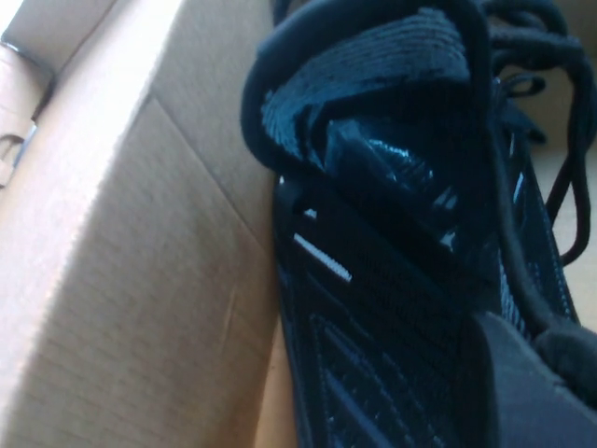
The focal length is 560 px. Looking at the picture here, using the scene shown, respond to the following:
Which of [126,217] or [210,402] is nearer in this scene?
[126,217]

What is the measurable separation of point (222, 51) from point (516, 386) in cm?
18.4

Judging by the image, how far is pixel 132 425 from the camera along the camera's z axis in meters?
0.157

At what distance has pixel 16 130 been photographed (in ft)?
1.138

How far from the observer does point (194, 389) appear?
0.185m

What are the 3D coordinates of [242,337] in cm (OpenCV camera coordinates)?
(-2.0, 3.9, 21.7)

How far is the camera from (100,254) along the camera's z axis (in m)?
0.153

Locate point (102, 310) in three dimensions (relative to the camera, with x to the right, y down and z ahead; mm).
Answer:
(-51, 20, 152)

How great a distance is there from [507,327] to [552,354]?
10 mm

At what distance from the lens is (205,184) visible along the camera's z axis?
205mm

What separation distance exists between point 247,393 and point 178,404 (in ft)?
0.144

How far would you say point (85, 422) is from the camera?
0.142 meters

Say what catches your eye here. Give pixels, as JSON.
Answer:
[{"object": "shoe", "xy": [392, 281]}]

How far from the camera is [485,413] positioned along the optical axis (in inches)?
2.91

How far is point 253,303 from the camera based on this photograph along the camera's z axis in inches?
8.97

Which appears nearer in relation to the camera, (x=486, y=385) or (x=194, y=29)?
(x=486, y=385)

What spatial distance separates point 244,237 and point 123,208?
2.77 inches

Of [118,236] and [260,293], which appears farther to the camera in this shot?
[260,293]
